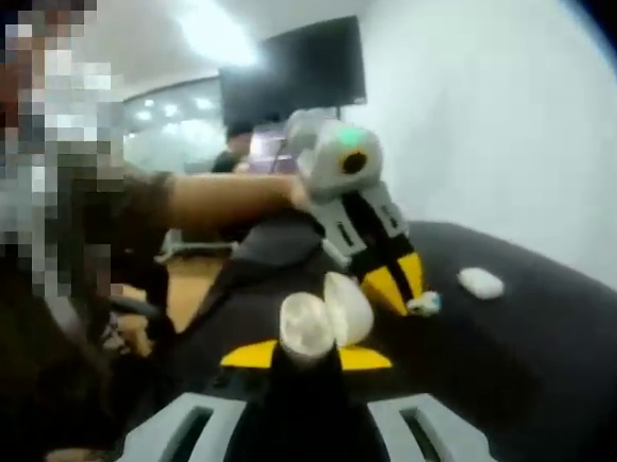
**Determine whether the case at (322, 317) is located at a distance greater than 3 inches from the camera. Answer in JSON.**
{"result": true}

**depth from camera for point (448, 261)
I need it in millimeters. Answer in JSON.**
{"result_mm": 307}

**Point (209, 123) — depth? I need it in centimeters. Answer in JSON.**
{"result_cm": 226.8}

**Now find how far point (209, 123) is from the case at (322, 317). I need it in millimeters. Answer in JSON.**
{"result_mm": 2788}

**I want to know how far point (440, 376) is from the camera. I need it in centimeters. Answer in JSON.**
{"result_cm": 9.8}

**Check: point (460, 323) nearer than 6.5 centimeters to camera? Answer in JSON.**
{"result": false}

